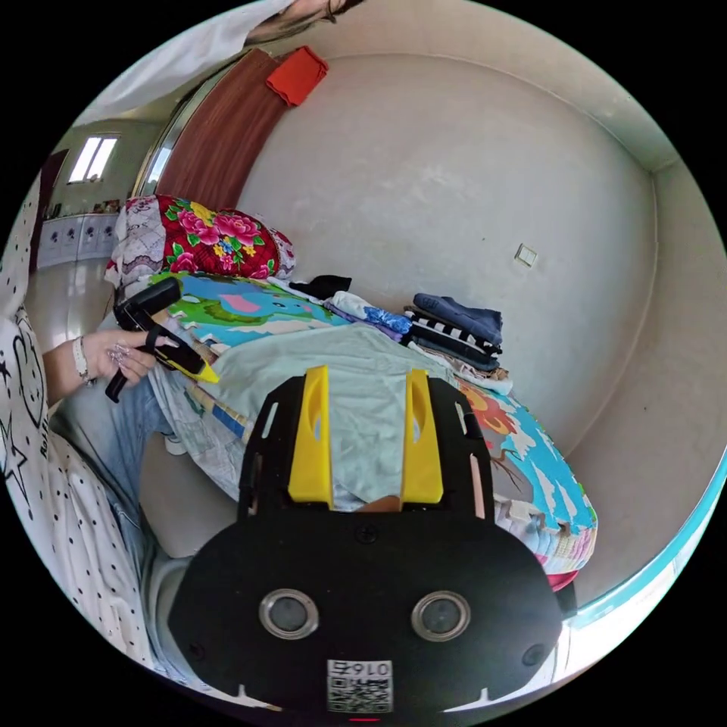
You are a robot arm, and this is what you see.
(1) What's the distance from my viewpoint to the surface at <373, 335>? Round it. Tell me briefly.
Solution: The distance between the lens and the surface at <373, 335> is 1.0 m.
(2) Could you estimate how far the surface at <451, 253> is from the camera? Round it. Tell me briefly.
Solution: From where the picture was taken, the surface at <451, 253> is about 1.3 m away.
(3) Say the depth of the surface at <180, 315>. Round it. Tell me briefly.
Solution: The distance from the camera to the surface at <180, 315> is 0.5 m.
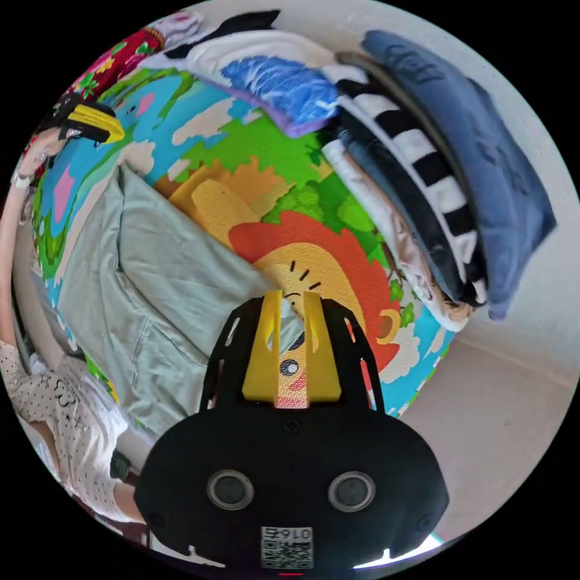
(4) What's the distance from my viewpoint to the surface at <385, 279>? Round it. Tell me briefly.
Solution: The distance between the lens and the surface at <385, 279> is 0.3 m.
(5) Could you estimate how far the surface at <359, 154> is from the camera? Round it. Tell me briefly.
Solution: From where the picture was taken, the surface at <359, 154> is about 0.2 m away.
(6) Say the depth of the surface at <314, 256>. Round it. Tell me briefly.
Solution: The distance from the camera to the surface at <314, 256> is 0.3 m.
